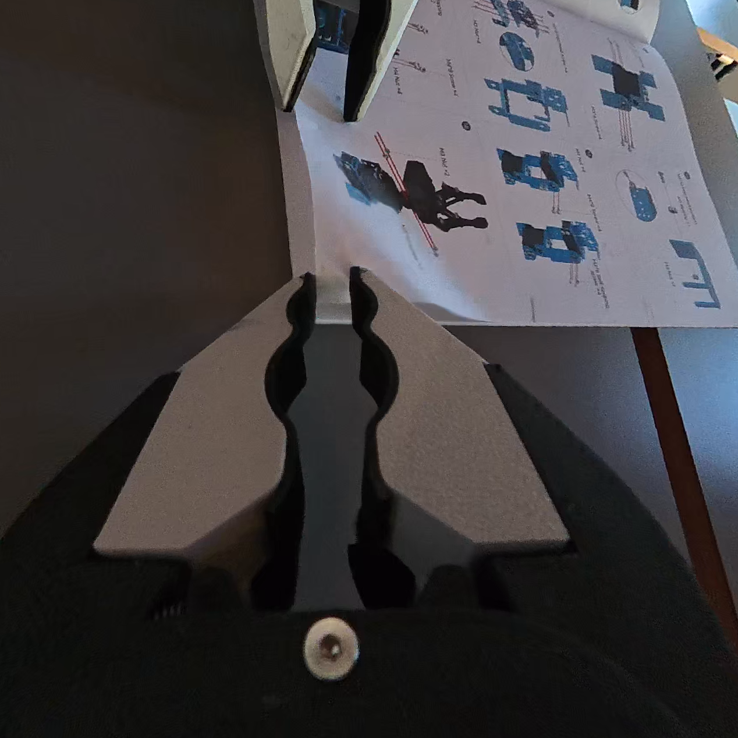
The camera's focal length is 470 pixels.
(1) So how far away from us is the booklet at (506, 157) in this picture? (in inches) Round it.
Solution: roughly 9in
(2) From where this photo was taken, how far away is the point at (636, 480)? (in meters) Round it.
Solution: roughly 0.21m
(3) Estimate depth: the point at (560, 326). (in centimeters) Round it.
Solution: roughly 21cm
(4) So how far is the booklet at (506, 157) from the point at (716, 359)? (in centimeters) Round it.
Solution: roughly 16cm
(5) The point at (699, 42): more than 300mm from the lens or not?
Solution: yes
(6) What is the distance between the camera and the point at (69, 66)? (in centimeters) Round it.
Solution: roughly 13cm
